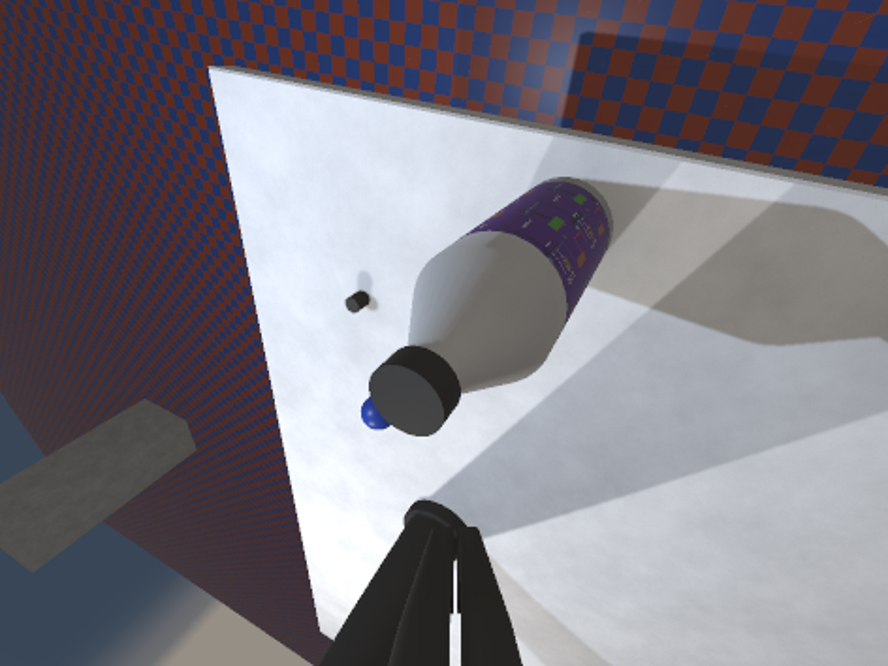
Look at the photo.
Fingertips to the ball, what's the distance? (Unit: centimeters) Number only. 35
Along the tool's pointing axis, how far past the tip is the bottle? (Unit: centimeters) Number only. 7
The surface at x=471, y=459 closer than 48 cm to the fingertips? Yep
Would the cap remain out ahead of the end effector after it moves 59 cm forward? Nope
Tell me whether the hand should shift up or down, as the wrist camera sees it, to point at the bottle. up
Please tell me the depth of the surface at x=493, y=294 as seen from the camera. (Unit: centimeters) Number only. 17
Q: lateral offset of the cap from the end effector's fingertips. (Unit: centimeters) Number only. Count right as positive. -9
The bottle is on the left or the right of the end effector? right
